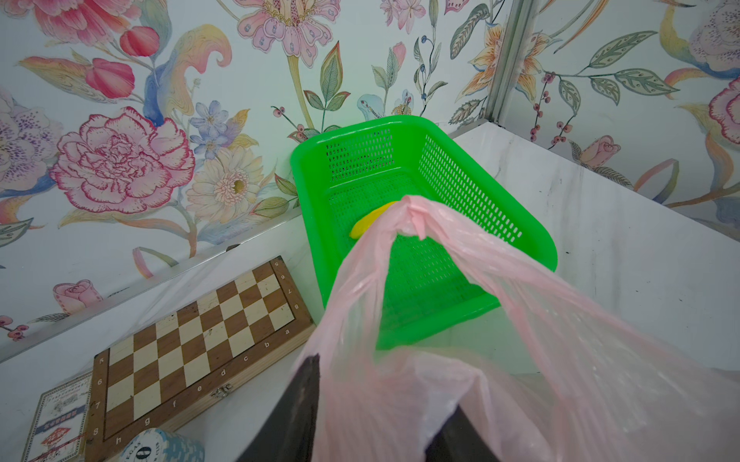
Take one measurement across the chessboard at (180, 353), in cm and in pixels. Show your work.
Actual span ≈ 12.6 cm
Edge pixels: (161, 319), (209, 406)
Span in pixels = √((209 - 161)² + (406 - 319)²) = 99 px
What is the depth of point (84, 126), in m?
0.310
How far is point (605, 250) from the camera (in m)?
0.392
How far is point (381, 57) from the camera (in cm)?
47.0
